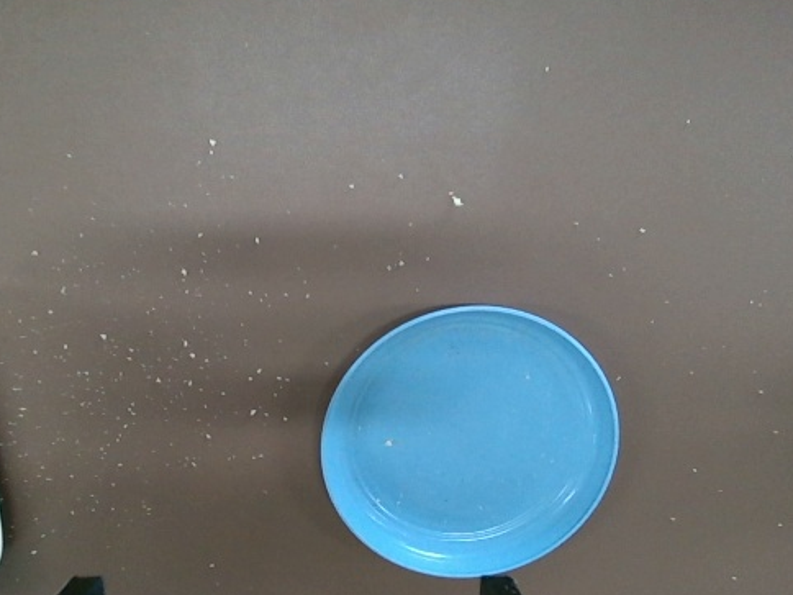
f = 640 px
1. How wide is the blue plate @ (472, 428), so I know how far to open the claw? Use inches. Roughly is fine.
~8 inches
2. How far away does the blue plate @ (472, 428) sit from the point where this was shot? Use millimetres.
~435 millimetres
